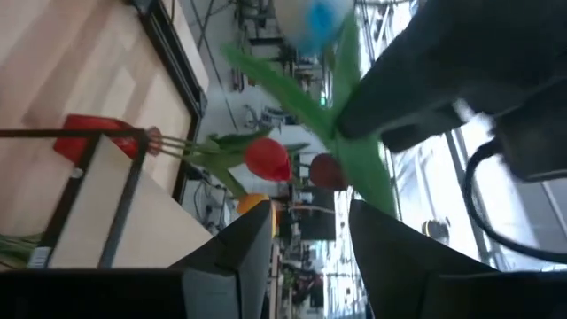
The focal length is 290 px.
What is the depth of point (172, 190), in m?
0.640
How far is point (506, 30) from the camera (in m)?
0.110
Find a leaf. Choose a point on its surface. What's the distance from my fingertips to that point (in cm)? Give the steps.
Where the fingertips would meet: at (312, 209), depth ≈ 10.9 cm
Leaf: at (280, 85), depth ≈ 12.5 cm
Ahead = object depth - fingertip depth = 12.5 - 10.9 = 1.6 cm
Right of the fingertips ≈ -1.2 cm
Down from the fingertips ≈ -5.1 cm
Straight-line distance = √(ahead² + right² + down²) = √(1.6² + (-1.2)² + (-5.1)²) = 5.5 cm
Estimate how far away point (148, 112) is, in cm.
53.8
